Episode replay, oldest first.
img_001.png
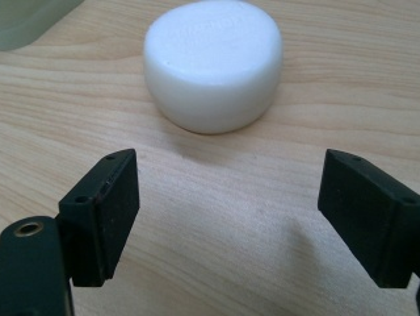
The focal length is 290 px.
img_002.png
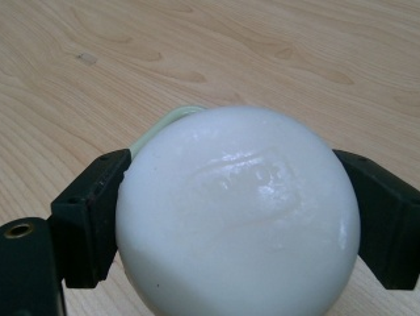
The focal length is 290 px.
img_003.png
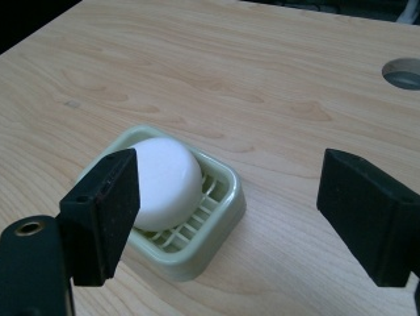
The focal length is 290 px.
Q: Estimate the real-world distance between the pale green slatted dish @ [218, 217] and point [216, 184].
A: Approximately 0.030 meters.
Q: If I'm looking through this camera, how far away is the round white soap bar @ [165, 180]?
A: The round white soap bar @ [165, 180] sits about 0.190 meters away.
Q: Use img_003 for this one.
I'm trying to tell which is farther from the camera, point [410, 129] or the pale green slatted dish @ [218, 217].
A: Point [410, 129] is the more distant one.
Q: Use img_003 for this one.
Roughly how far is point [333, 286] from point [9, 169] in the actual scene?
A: I get 0.320 meters.
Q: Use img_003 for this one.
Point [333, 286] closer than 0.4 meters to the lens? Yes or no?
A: Yes.
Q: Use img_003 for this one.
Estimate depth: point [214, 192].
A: 0.214 meters or so.
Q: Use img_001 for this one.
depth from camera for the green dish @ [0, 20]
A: Close to 0.171 meters.
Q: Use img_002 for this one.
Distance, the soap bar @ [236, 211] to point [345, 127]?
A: Around 0.155 meters, point to point.
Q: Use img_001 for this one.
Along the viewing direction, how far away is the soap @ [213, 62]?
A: Roughly 0.117 meters from the viewpoint.
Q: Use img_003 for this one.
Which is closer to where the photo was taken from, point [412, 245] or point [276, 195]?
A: point [412, 245]
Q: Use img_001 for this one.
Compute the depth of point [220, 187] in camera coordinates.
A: The camera is 0.128 meters from point [220, 187].
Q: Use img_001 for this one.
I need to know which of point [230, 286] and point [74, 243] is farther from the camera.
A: My answer is point [230, 286].
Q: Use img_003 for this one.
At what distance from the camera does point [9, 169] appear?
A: Around 0.295 meters.
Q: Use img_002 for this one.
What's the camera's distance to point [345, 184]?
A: Around 0.077 meters.
